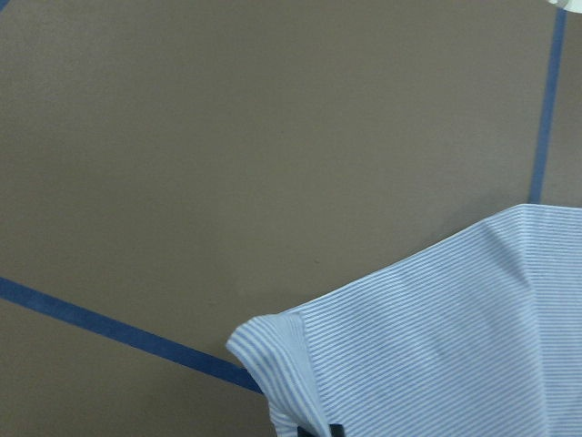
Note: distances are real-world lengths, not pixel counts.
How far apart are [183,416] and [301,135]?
184mm

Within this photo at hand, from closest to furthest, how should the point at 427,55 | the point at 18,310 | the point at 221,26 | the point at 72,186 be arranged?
the point at 18,310, the point at 72,186, the point at 221,26, the point at 427,55

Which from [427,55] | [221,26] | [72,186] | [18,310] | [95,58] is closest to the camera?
[18,310]

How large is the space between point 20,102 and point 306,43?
0.191m

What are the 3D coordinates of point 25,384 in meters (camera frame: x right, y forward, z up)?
(-0.134, 0.211, -0.082)

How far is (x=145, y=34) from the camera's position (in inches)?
11.05

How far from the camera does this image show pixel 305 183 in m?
0.276

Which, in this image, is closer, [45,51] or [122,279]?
[122,279]

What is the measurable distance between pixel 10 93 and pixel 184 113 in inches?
3.99

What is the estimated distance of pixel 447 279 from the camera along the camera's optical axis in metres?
0.262

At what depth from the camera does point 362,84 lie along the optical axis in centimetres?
30.9

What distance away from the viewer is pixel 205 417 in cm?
22.2

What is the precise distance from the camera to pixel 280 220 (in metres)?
0.264

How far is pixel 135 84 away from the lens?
0.270 m

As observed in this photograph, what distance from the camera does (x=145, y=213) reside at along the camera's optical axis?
24.7cm

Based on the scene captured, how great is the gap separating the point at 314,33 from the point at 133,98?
139 millimetres

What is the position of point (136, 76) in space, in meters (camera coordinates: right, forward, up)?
(-0.099, 0.272, 0.093)

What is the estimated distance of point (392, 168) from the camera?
11.45 inches

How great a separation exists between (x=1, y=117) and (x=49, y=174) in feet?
0.150

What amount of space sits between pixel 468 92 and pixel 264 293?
0.720 feet

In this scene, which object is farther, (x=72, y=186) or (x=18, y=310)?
(x=72, y=186)

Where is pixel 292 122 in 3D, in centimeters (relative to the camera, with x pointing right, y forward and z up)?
(0.1, 28.7, 6.7)

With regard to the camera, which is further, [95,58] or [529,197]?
[529,197]
